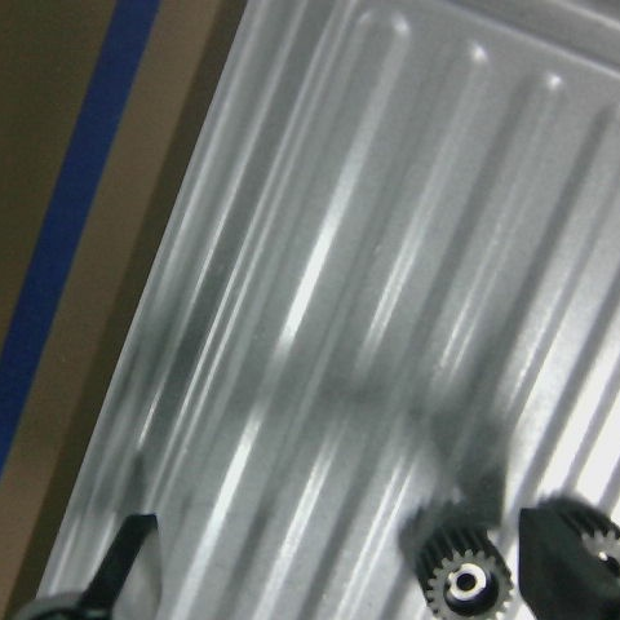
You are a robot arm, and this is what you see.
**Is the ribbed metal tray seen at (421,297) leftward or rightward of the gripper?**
right

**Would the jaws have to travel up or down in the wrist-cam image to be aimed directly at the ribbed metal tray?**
up

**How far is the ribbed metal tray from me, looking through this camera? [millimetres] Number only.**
147

